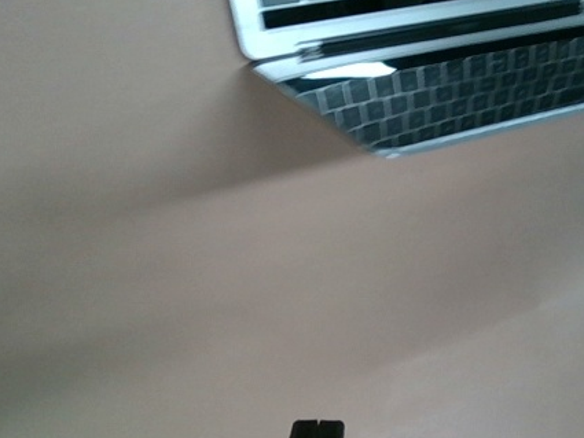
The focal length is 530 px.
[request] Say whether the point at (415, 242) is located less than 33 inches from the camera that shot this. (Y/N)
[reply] Y
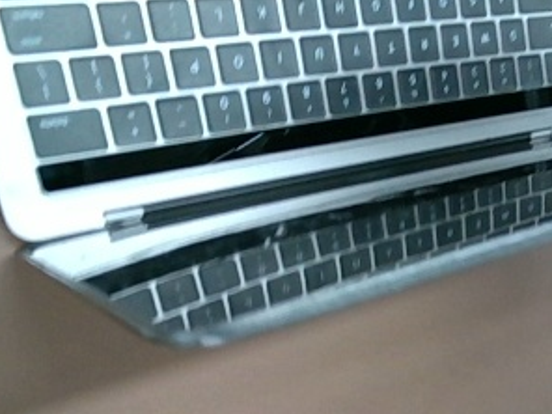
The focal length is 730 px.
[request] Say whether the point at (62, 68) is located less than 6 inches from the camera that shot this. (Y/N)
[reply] N
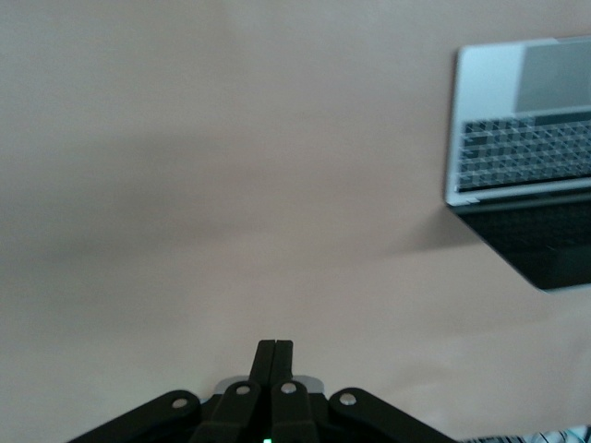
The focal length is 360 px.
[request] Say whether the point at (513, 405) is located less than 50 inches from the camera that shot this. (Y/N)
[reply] Y
